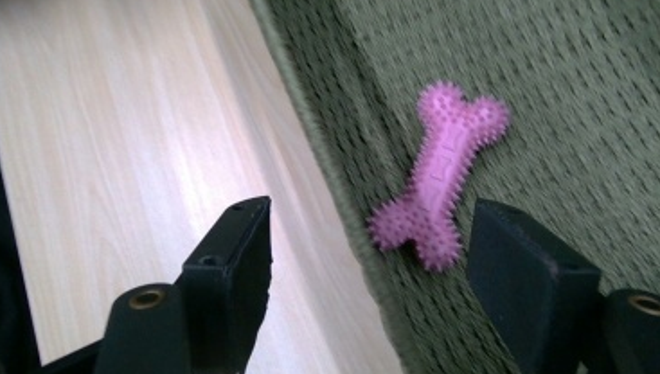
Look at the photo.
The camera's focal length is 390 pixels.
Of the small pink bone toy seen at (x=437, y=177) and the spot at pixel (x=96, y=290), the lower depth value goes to the small pink bone toy seen at (x=437, y=177).
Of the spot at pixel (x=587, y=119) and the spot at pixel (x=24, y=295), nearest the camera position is the spot at pixel (x=587, y=119).
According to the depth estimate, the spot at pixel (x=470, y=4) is 29 cm from the camera.
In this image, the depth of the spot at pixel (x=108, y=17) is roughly 34 cm.
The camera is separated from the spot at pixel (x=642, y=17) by 28 cm.
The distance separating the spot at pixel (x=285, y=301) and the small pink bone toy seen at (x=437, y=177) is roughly 13 cm.
